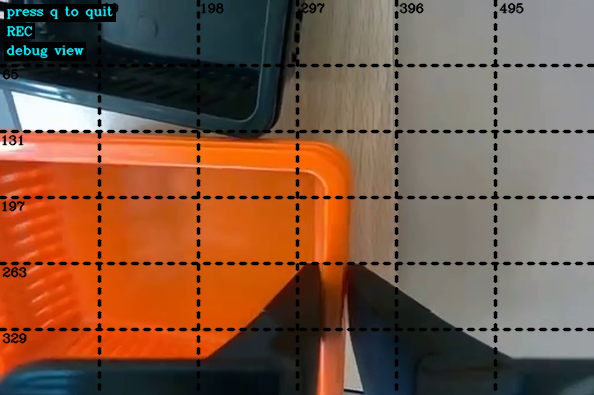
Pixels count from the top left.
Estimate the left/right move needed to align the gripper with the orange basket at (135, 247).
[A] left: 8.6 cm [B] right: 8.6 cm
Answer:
[A]
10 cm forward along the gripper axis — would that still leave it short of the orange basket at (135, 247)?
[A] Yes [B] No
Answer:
[B]
